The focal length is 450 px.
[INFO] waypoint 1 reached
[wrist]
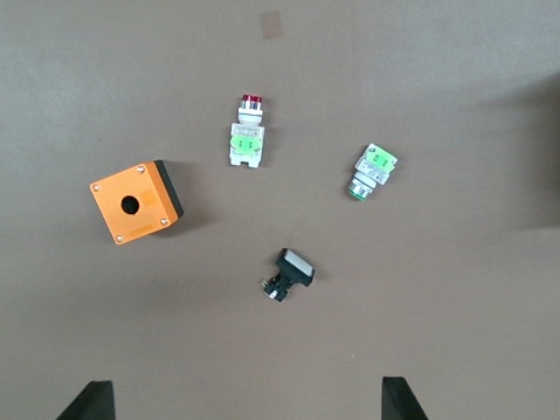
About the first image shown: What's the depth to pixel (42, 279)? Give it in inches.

23.7 inches

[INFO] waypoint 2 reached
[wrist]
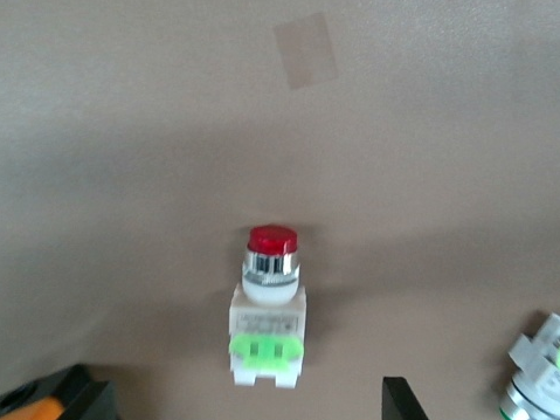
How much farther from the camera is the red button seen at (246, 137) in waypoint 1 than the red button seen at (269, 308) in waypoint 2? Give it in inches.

12.4 inches

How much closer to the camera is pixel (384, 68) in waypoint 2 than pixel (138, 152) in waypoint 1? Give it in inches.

14.0 inches

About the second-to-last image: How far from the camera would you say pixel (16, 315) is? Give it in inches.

24.2 inches

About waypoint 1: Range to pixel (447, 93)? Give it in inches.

21.2 inches

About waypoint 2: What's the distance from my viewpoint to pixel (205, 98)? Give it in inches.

8.5 inches

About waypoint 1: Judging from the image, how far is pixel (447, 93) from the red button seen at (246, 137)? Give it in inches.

9.6 inches

